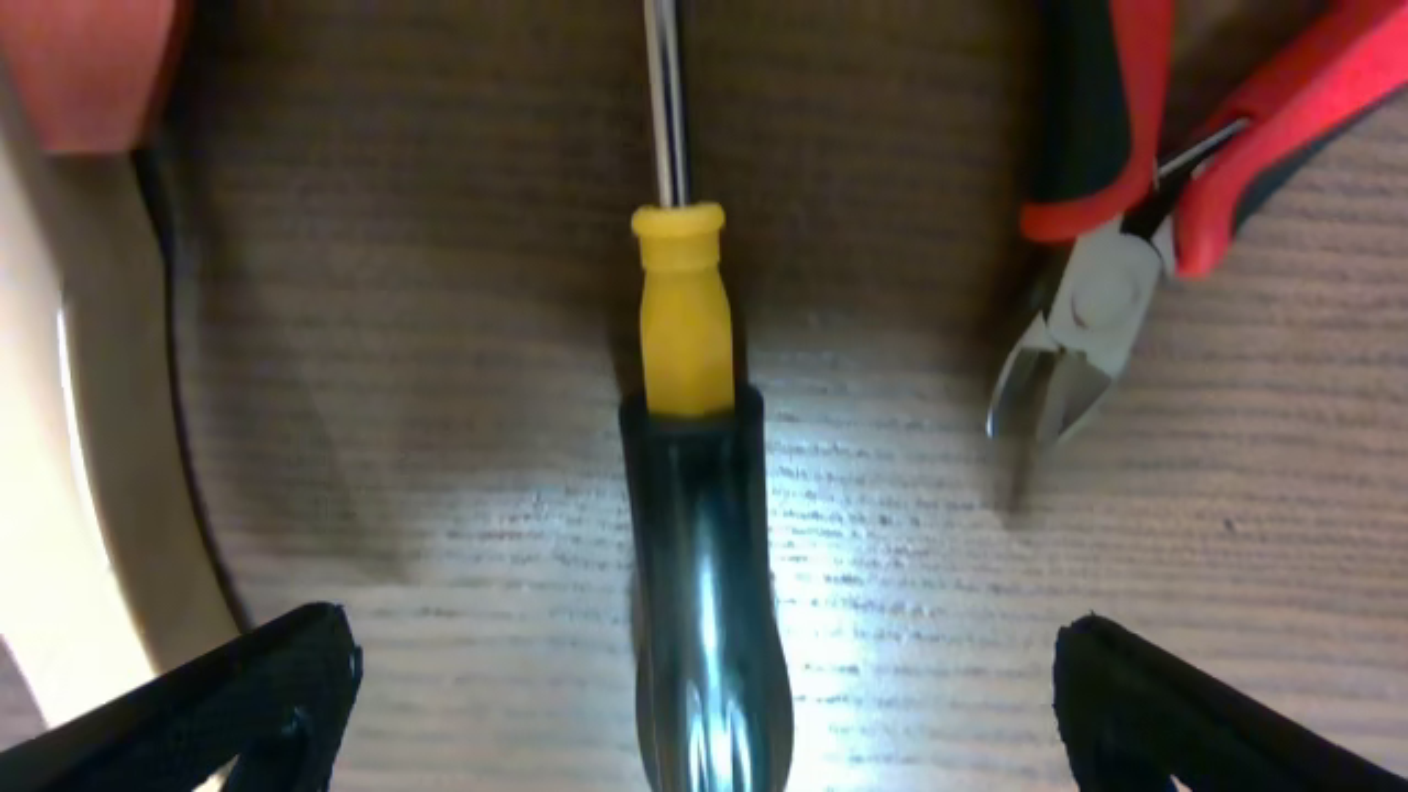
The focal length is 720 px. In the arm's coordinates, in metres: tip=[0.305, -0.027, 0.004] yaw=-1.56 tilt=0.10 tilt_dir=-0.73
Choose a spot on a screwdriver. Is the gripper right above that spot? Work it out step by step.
Screwdriver: at (685, 331)
Where the gripper would land: (703, 650)
Offset right in the picture: about -0.002 m
Offset up in the picture: about 0.042 m
Picture right, in the arm's axes = (cos(yaw), sin(yaw)) = (cos(-1.56), sin(-1.56)) = (0.011, -1.000)
Picture up, in the arm's axes = (-sin(yaw), cos(yaw)) = (1.000, 0.011)
Move = offset right * picture right + offset up * picture up = -0.002 * (0.011, -1.000) + 0.042 * (1.000, 0.011) = (0.042, 0.002) m
Goal = tip + move = (0.305, -0.027) + (0.042, 0.002) = (0.347, -0.025) m
Distance to move = sqrt(0.042^2 + 0.002^2) = 0.042 m
Lined up (within 0.02 m)? 0.042 >= 0.02, so no
